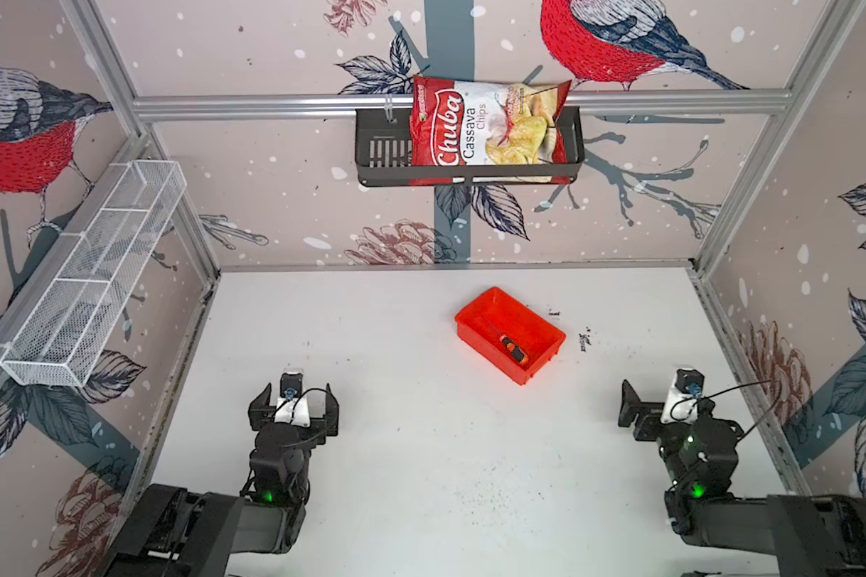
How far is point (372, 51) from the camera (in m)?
0.908
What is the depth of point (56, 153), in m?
0.790
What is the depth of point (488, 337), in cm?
103.4
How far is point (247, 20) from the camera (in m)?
0.870
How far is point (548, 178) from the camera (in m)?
0.914
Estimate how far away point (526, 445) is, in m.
0.945
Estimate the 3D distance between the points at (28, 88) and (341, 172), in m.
0.525
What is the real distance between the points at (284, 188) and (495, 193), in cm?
46.3
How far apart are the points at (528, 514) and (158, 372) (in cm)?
80.2
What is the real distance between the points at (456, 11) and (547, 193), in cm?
43.0
